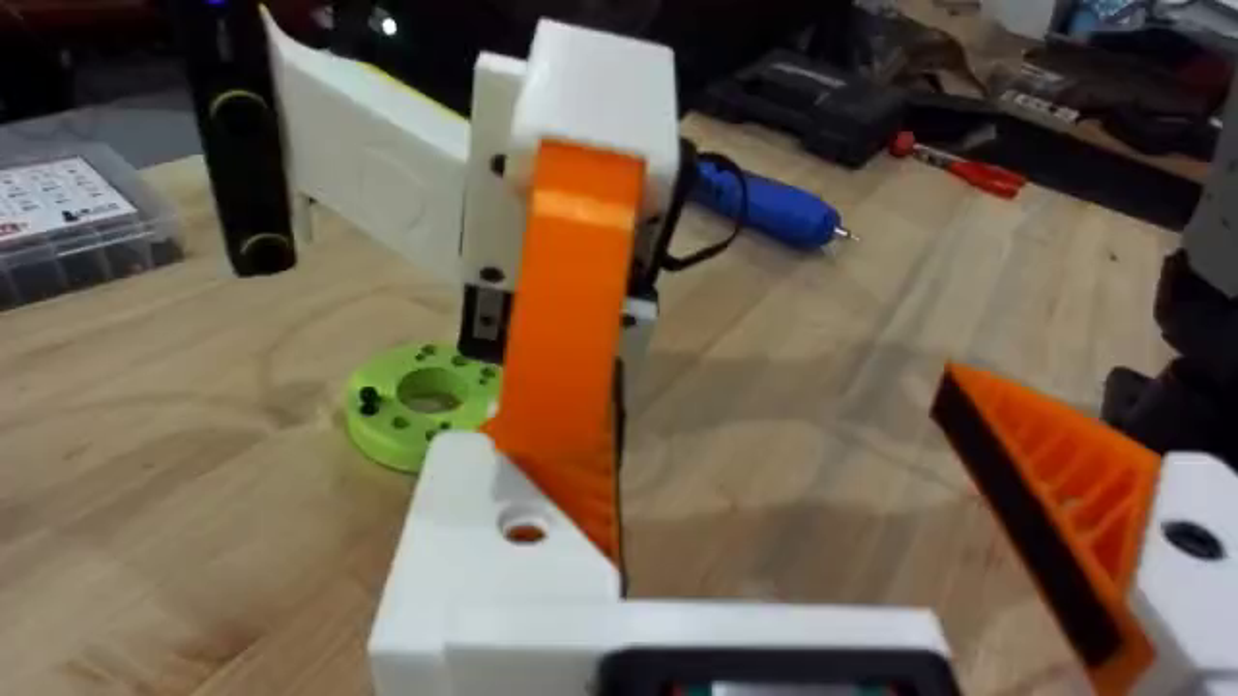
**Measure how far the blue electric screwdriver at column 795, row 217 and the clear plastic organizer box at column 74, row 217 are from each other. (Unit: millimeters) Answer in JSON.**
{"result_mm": 519}

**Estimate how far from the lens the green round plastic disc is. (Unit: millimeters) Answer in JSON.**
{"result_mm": 394}

